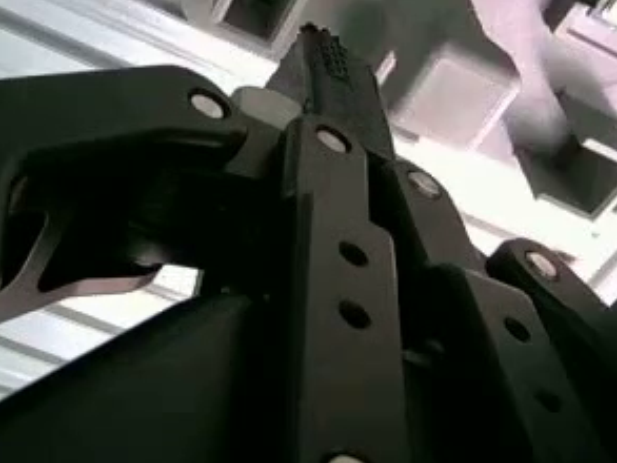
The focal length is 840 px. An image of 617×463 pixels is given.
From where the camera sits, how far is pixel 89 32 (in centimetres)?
36.8

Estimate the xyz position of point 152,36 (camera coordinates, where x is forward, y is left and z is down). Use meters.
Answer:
(0.370, 0.071, -0.089)

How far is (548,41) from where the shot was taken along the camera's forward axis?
0.367 meters

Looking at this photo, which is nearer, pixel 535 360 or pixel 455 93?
pixel 535 360

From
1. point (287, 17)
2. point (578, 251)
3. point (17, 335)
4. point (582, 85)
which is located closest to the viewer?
point (287, 17)

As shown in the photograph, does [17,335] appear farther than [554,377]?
Yes

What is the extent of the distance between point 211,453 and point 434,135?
171 millimetres

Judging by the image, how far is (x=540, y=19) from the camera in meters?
0.361

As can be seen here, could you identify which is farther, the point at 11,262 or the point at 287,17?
the point at 287,17

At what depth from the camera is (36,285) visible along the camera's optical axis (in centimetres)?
10.6

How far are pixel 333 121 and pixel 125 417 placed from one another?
6.8 centimetres

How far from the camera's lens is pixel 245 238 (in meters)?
0.114

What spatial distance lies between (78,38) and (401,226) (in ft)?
0.945

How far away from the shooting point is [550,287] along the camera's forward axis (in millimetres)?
122

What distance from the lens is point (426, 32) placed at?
234 millimetres

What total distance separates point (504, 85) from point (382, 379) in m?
0.157

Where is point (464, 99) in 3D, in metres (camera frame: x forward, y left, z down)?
(0.225, -0.042, -0.036)

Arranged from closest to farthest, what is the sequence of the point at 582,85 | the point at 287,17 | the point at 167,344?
the point at 167,344, the point at 287,17, the point at 582,85

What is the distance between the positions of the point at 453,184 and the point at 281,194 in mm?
324

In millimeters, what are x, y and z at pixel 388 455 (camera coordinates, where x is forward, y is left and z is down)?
(74, -7, 19)

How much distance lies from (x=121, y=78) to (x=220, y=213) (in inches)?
0.91

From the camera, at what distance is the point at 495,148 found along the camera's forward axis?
40.5 centimetres

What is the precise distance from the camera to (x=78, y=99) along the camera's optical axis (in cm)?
10.4
